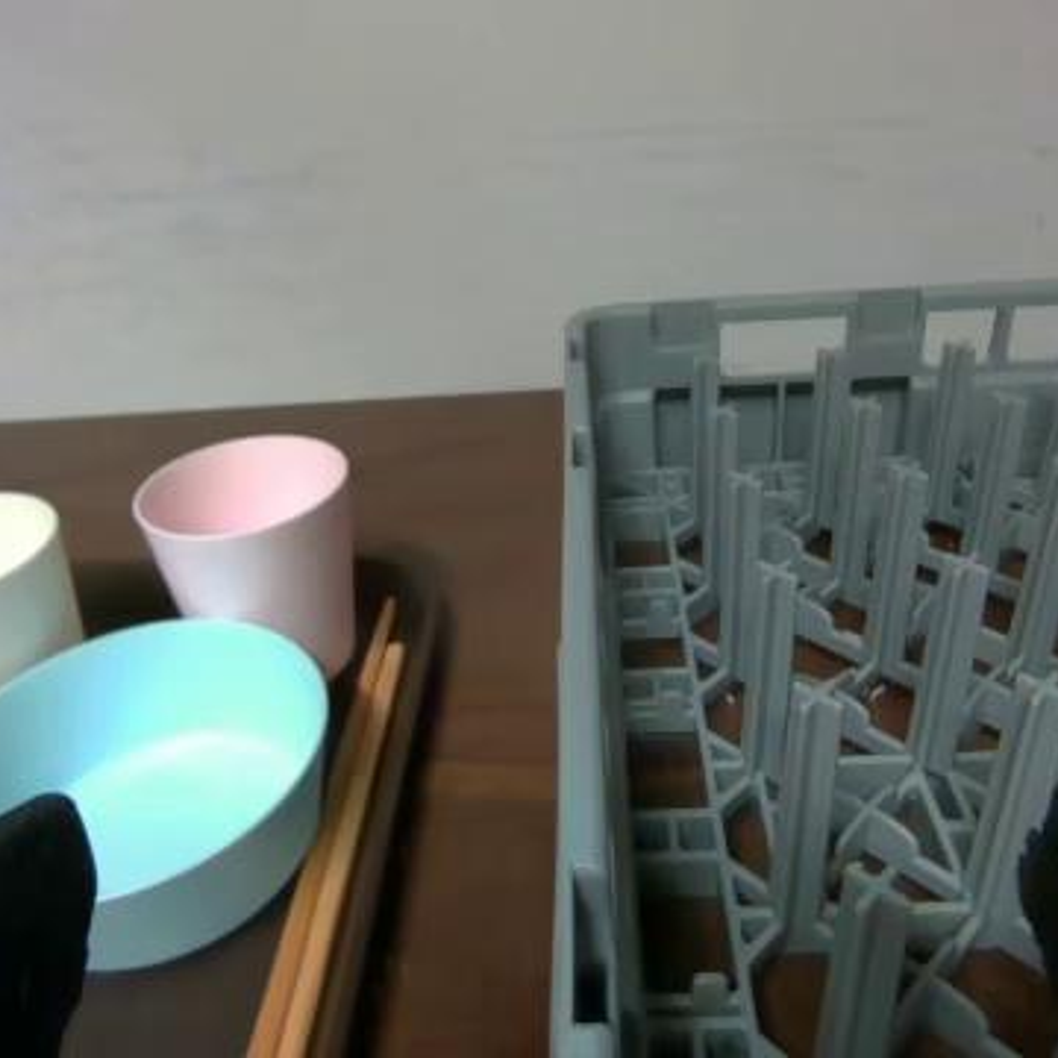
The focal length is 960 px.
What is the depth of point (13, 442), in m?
0.617
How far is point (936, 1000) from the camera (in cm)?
23.1
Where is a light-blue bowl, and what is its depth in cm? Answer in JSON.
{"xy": [157, 724], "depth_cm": 33.5}
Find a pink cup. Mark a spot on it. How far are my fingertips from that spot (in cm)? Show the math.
Where the fingertips would meet: at (541, 876), depth: about 9.5 cm
Pink cup: at (280, 542), depth: about 32.5 cm
Ahead = object depth - fingertip depth = 32.5 - 9.5 = 23.0 cm
Right of the fingertips: about -8.9 cm
Down from the fingertips: about -2.9 cm
Straight-line distance = sqrt(ahead^2 + right^2 + down^2) = sqrt(23.0^2 + (-8.9)^2 + (-2.9)^2) = 24.8 cm
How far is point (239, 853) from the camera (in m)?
0.253
